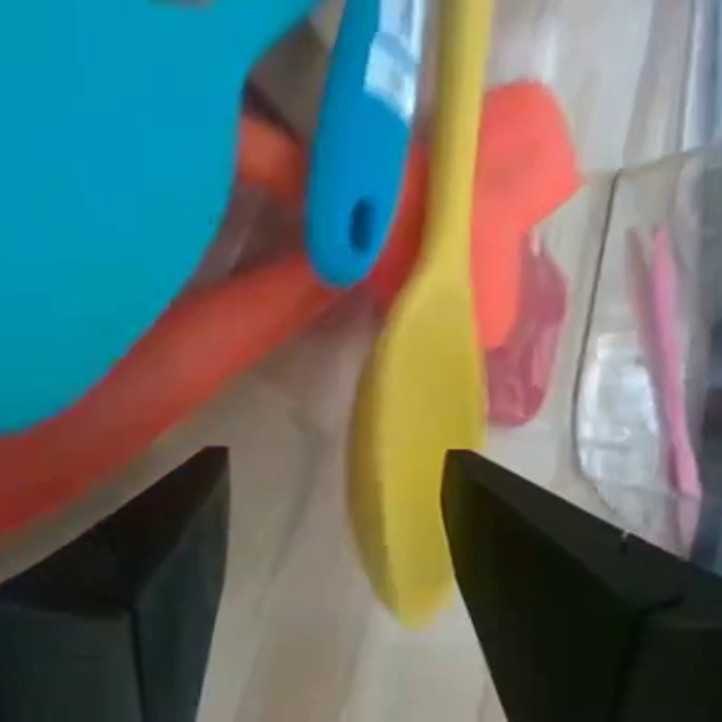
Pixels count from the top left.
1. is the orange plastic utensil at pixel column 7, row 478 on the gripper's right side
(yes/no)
no
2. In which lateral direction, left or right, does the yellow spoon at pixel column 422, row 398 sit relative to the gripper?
My answer: right.
